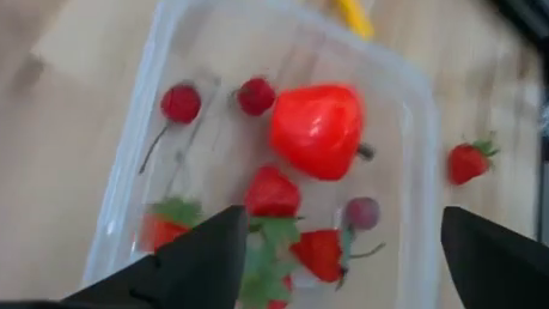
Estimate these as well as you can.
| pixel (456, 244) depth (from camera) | 3.7 inches |
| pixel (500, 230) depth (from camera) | 3.3 inches |
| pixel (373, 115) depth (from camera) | 11.9 inches |
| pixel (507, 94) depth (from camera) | 16.3 inches |
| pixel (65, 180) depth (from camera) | 7.6 inches |
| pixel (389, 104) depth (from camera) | 12.4 inches |
